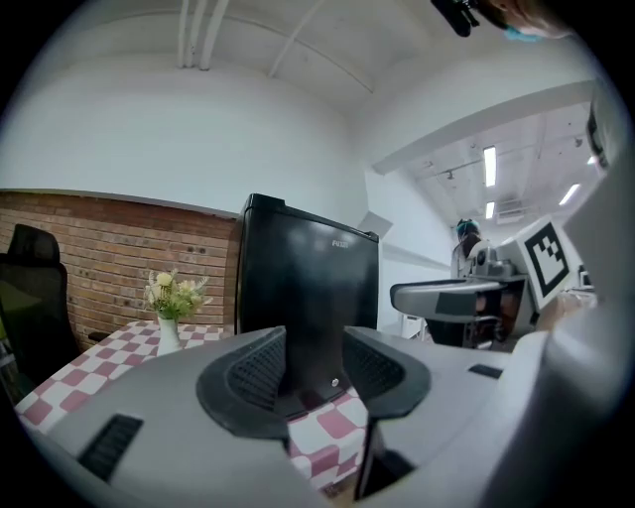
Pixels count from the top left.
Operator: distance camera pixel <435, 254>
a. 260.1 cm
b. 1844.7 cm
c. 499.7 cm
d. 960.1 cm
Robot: a
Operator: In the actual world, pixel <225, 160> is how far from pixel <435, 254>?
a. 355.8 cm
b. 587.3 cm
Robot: a
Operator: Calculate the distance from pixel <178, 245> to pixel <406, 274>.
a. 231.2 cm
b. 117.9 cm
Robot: a
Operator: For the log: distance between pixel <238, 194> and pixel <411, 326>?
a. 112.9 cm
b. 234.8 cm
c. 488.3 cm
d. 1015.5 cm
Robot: b
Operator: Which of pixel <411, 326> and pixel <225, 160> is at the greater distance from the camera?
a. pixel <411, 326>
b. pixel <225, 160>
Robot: a
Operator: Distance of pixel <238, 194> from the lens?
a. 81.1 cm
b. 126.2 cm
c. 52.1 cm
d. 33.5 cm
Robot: a
